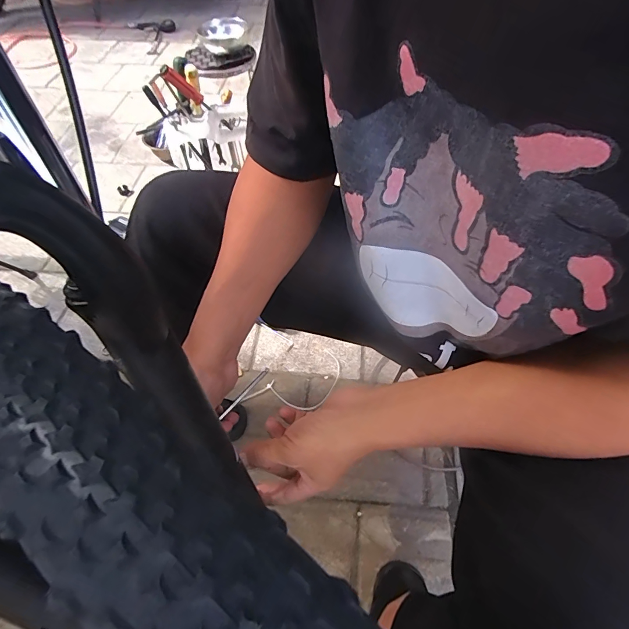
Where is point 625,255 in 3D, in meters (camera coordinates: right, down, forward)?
(0.151, -0.028, 0.183)

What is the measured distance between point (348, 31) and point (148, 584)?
0.276 m

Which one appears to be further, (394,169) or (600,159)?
(394,169)

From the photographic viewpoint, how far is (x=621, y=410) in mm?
252

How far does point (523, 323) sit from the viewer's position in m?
0.256

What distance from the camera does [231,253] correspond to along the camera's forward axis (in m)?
0.408

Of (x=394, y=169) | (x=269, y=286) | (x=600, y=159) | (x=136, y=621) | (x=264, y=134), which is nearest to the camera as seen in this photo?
(x=136, y=621)

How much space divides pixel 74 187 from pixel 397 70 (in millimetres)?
191

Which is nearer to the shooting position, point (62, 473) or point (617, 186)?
point (62, 473)

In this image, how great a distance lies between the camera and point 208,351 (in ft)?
1.268

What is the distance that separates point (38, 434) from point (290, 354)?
793mm

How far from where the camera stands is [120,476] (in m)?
0.105

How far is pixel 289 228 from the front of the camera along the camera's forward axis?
15.91 inches

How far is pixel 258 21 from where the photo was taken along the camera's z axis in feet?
6.580

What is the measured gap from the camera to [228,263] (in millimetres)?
406

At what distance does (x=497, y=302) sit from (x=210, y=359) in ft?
0.875

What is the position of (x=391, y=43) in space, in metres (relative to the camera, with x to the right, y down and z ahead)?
(0.044, -0.153, 0.221)

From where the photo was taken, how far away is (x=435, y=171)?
0.834 ft

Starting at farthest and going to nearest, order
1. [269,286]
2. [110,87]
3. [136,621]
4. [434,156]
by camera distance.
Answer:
1. [110,87]
2. [269,286]
3. [434,156]
4. [136,621]

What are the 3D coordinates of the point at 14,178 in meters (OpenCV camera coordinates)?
(-0.114, -0.052, 0.152)

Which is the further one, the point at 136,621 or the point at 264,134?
the point at 264,134

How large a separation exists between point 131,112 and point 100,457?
181.6cm
